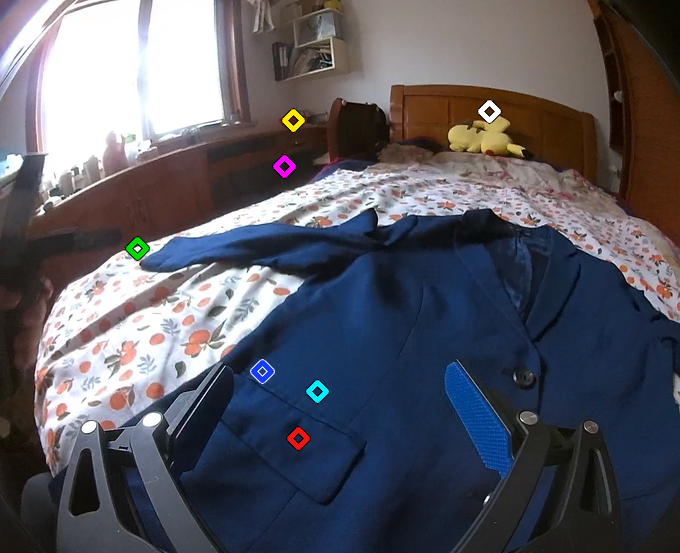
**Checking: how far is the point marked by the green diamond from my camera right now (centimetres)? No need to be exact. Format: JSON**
{"answer_cm": 48}

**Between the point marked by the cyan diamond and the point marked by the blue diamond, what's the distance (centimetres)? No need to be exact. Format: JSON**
{"answer_cm": 5}

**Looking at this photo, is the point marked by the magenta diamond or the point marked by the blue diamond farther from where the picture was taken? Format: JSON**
{"answer": "point marked by the magenta diamond"}

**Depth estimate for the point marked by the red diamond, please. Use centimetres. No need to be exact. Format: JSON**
{"answer_cm": 14}

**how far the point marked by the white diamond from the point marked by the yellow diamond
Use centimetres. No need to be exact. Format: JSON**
{"answer_cm": 142}

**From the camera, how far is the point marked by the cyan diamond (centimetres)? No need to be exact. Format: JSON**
{"answer_cm": 18}

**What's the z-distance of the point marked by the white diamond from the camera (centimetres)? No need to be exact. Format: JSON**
{"answer_cm": 118}

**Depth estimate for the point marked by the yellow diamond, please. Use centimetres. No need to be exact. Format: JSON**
{"answer_cm": 169}

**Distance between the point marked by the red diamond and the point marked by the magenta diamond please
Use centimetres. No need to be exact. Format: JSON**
{"answer_cm": 159}

